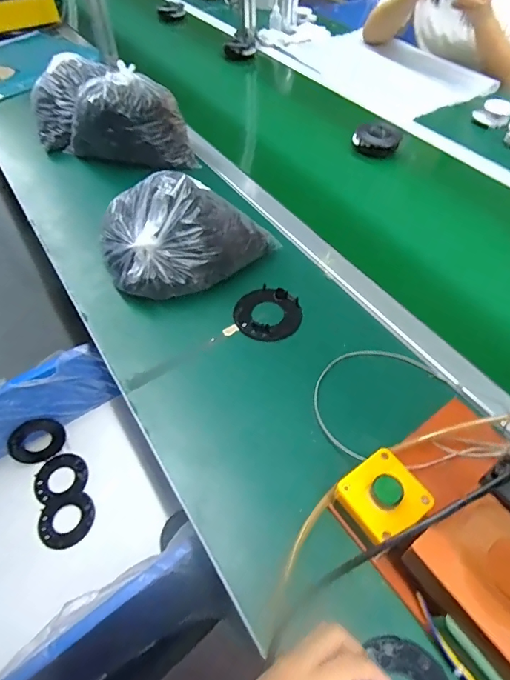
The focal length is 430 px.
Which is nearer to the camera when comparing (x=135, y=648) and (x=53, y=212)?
(x=135, y=648)

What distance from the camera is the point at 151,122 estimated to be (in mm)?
762

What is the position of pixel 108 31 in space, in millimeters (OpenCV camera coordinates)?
(-367, -776, 1044)

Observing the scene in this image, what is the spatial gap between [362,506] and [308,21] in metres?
1.532

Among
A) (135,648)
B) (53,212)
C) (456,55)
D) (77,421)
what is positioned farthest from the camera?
(456,55)

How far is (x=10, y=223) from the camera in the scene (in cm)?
197.5

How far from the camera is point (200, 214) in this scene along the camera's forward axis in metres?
0.575

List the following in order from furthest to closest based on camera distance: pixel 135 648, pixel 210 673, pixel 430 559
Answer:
1. pixel 135 648
2. pixel 210 673
3. pixel 430 559

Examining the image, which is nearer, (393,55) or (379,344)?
(379,344)

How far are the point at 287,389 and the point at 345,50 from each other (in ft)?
3.955

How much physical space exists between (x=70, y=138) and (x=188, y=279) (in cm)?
47.8

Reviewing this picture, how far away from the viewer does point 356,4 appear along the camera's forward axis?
1.893 meters

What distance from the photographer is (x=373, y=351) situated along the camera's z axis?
1.901ft

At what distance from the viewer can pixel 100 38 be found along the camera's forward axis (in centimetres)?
105.6

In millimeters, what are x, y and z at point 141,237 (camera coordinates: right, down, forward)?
(-154, -140, 580)

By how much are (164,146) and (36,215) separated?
0.264m

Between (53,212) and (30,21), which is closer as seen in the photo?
(53,212)

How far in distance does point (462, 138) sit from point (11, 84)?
1.095 m

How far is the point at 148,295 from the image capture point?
61.0 cm

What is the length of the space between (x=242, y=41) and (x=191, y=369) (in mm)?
1088

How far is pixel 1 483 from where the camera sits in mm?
823

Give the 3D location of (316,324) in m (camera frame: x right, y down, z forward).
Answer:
(0.088, -0.023, 0.604)

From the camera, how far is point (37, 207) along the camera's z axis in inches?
30.62
